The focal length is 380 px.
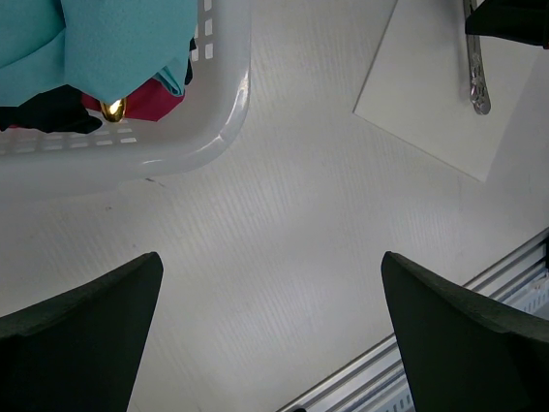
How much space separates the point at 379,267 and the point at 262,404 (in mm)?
179

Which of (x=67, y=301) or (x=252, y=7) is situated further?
(x=252, y=7)

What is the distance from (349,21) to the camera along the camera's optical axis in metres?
0.300

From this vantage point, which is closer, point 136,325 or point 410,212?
point 136,325

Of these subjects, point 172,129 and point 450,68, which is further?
point 450,68

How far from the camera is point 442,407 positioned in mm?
95

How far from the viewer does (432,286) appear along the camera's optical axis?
0.343ft

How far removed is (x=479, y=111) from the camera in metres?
0.390

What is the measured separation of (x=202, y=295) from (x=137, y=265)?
0.187 m

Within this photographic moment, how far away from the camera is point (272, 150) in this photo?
0.300 m

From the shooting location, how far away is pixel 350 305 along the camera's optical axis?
0.383 meters

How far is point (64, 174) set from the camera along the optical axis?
15.0 centimetres

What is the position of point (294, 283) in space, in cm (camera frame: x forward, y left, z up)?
(34.4, -1.8, -7.0)

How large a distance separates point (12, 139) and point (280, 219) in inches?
7.88

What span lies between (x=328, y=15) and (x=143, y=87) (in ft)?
0.570

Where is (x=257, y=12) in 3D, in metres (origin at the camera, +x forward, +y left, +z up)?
(0.267, 0.012, 0.134)

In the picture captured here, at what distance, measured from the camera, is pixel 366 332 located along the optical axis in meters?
0.404

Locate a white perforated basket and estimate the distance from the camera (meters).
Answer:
(228, 105), 0.172 meters
